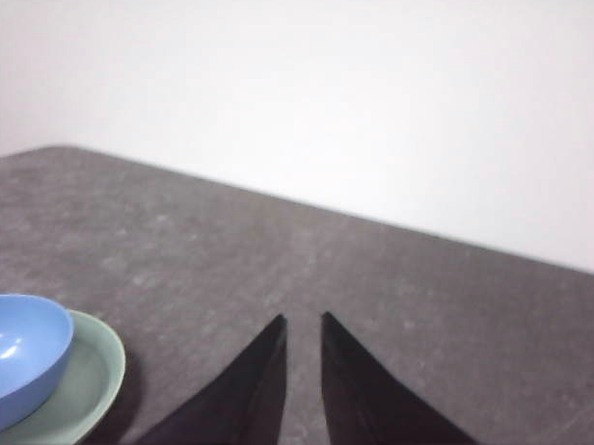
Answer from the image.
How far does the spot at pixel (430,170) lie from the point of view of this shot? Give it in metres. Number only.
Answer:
0.70
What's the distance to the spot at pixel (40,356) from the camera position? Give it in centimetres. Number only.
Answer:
37
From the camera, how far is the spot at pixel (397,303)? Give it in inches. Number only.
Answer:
21
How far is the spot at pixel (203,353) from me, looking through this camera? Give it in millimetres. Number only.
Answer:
426
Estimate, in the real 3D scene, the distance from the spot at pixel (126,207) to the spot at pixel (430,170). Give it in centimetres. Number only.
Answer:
50
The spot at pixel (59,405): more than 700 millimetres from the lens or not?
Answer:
No
